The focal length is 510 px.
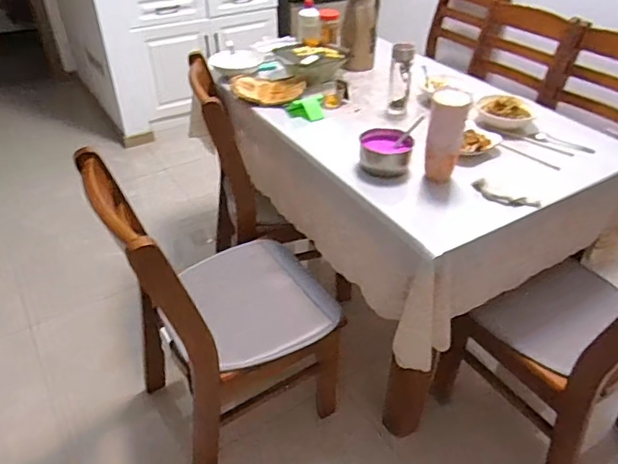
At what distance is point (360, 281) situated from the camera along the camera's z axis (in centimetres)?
132.6

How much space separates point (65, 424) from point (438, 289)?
117.7 cm

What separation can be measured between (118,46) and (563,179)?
2272mm

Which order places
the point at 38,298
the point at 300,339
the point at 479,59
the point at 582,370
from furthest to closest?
1. the point at 479,59
2. the point at 38,298
3. the point at 300,339
4. the point at 582,370

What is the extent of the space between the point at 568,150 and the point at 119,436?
1.491 m

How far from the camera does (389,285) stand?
4.092 feet

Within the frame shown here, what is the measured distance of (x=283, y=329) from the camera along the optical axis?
137.7cm

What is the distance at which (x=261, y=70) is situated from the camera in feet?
5.815

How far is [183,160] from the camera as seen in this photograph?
2.683 meters

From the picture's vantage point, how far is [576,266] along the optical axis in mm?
1479

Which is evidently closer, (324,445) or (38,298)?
(324,445)

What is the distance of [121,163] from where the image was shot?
2.703 meters

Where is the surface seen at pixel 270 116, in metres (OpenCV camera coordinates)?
(-0.112, -0.340, 1.503)

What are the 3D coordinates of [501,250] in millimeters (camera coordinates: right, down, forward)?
(443, 43, 1168)

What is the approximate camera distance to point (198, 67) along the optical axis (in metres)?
1.603

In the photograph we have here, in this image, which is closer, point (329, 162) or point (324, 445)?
point (329, 162)

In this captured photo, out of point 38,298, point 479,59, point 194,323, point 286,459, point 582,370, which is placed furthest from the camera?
point 479,59

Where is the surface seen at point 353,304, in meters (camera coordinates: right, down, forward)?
(0.168, 0.271, 1.905)

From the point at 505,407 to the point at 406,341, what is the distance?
48.6 cm

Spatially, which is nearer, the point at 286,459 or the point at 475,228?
the point at 475,228

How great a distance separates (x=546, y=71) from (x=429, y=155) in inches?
49.60

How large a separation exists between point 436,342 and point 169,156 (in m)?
1.993

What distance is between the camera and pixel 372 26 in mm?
1720
